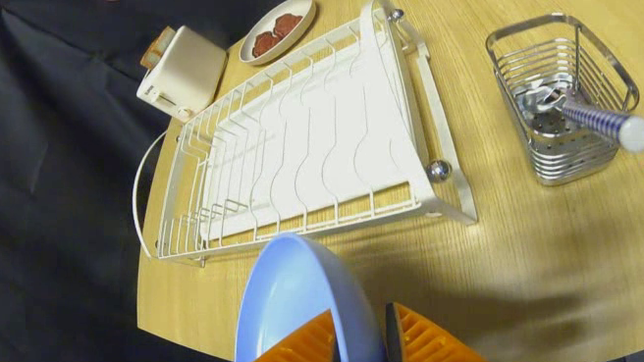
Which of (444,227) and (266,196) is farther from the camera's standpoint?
(266,196)

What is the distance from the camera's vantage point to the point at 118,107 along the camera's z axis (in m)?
0.882

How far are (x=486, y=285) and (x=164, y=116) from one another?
1.080m

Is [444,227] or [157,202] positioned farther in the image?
[157,202]

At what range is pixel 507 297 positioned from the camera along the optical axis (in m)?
0.195

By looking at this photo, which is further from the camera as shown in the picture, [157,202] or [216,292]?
[157,202]

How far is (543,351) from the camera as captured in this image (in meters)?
0.159

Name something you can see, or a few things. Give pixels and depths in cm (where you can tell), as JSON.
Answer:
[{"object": "spoon", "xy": [595, 121]}, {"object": "dish rack", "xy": [306, 140], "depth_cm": 39.0}, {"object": "plate", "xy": [301, 302]}, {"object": "metal wire basket", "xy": [562, 96]}, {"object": "white toaster", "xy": [184, 72], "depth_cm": 57.8}, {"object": "wooden table", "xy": [591, 253], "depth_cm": 16.4}]

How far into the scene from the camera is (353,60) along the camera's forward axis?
1.249ft

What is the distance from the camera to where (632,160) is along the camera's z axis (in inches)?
6.28

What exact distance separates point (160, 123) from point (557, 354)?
45.63 inches

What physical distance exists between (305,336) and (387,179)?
0.699 feet

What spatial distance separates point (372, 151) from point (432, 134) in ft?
0.218

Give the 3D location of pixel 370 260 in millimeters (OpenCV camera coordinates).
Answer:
(43, 84, 284)

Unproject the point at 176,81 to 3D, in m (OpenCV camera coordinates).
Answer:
(-0.297, -0.221, 0.568)

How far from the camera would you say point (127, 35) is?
754mm

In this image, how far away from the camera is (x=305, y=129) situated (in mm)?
397

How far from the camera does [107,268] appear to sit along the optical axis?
33.17 inches
